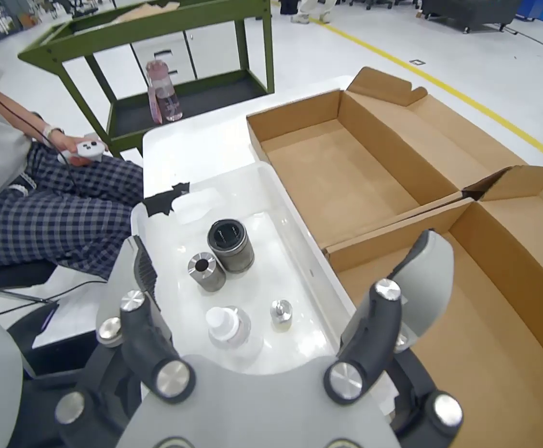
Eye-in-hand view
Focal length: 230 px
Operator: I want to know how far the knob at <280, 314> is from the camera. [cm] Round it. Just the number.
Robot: 29
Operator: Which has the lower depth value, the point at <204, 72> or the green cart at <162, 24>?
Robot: green cart at <162, 24>
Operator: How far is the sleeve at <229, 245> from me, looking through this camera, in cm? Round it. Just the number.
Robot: 29
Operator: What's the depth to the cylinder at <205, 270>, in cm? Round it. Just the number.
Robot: 29
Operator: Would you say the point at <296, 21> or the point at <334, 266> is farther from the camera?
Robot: point at <296, 21>
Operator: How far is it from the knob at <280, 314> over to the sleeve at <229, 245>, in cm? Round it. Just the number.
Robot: 11
